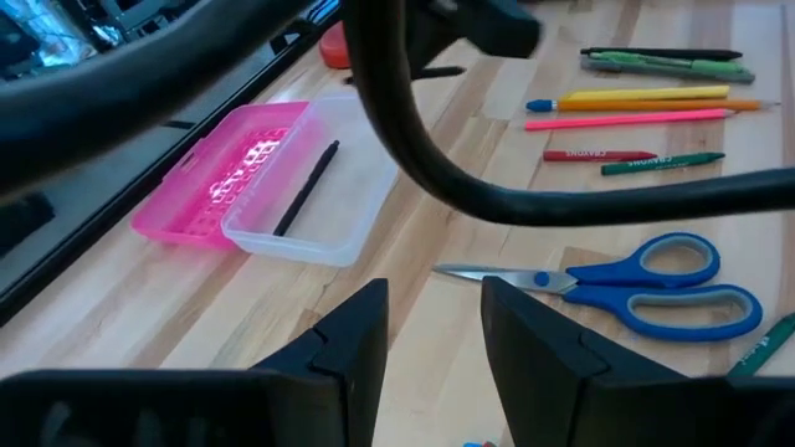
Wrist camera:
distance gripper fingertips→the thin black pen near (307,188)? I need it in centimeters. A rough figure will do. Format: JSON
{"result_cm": 32}
